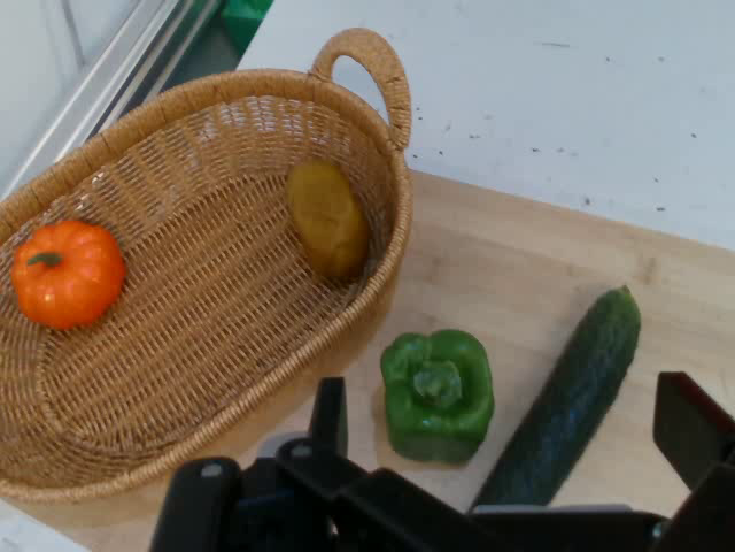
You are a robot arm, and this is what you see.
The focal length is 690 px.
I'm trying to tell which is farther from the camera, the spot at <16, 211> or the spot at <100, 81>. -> The spot at <100, 81>
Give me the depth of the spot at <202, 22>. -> About 0.803m
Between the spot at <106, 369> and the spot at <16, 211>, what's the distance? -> About 0.137m
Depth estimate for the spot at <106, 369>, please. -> About 0.514m
